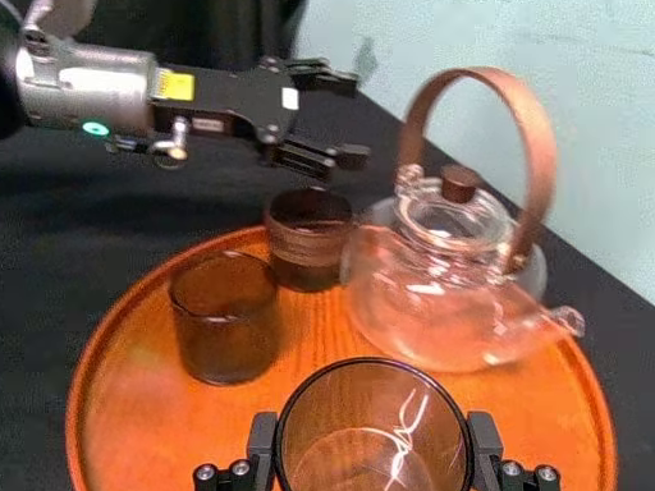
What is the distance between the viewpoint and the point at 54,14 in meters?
0.32

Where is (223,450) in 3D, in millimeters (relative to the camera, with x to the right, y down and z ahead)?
(-59, 116, 280)

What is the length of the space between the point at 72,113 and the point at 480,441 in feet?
1.05

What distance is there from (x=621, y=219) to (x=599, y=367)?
0.530ft

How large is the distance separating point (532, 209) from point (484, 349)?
9.7 cm

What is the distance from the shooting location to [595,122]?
1.501 feet

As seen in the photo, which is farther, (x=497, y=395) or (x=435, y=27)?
(x=435, y=27)

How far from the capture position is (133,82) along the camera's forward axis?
33.9cm

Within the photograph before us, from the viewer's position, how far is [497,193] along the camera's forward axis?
58.0 centimetres

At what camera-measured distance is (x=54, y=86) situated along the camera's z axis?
0.33 metres

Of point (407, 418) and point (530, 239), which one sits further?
point (530, 239)

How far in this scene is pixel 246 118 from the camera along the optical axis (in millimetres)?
352

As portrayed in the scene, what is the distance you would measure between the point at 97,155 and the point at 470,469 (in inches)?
21.47

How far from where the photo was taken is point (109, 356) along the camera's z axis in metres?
0.33

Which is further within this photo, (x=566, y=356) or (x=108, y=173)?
(x=108, y=173)

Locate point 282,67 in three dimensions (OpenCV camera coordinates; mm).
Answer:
(-33, -132, 385)

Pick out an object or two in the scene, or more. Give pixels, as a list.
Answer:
- glass (374, 466)

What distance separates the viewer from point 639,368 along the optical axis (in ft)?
1.17
